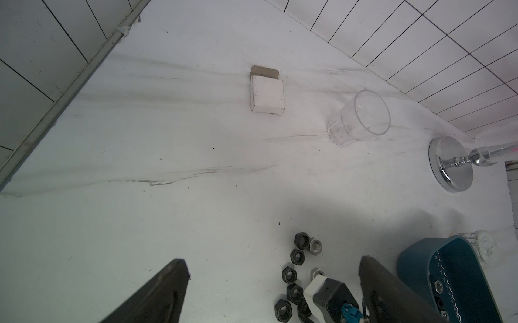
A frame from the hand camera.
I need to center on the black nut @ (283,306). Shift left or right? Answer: right
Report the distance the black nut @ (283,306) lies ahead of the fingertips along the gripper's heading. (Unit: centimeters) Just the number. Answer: 9.0
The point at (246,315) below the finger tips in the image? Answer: yes
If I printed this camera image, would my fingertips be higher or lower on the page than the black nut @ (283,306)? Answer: higher
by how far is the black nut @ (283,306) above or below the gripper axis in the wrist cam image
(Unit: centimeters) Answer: down: 21.8
